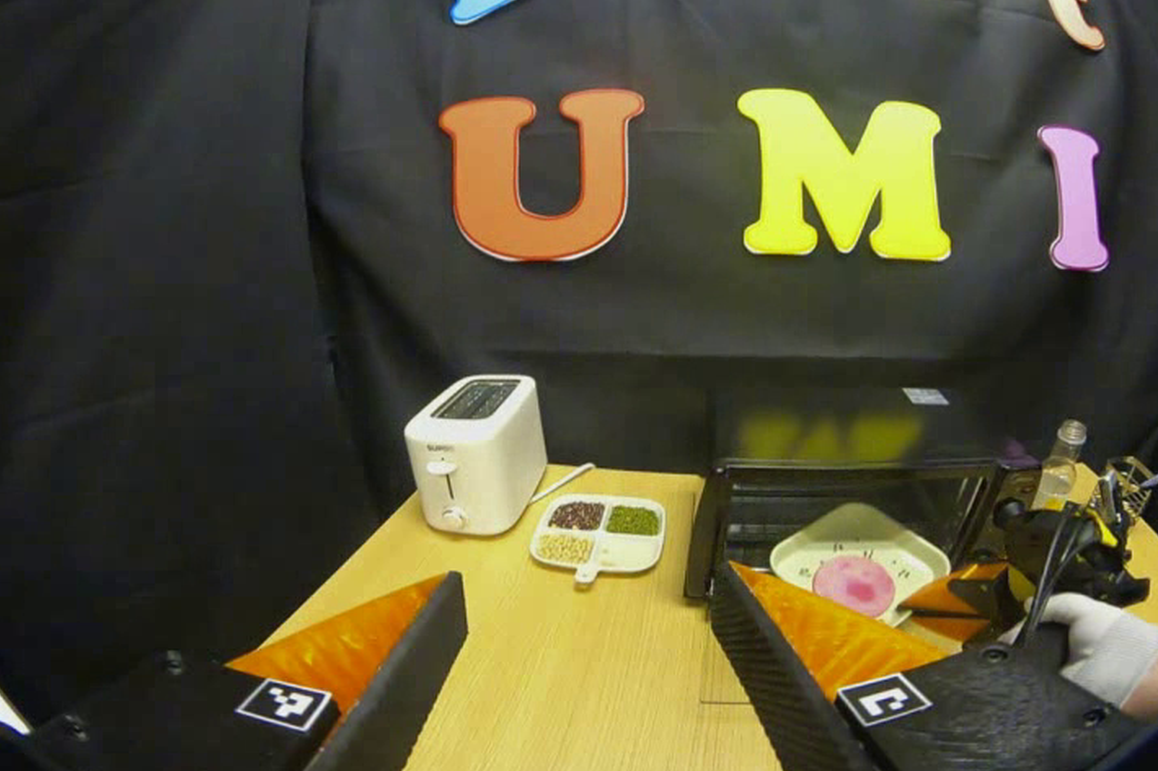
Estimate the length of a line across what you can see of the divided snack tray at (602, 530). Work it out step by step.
Real size ≈ 15.1 cm
Opposite edges: (532, 537), (663, 543)
Apparent size = √((663 - 532)² + (543 - 537)²) = 131 px
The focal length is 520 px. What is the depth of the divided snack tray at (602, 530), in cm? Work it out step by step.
Distance from the camera = focal length × real size / apparent size = 520 × 15.1 / 131 = 59.9 cm
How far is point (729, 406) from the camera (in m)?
0.537
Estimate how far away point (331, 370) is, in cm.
79.0
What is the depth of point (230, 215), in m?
0.580
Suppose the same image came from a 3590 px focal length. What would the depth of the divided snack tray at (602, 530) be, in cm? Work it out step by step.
Distance from the camera = focal length × real size / apparent size = 3590 × 15.1 / 131 = 413.8 cm
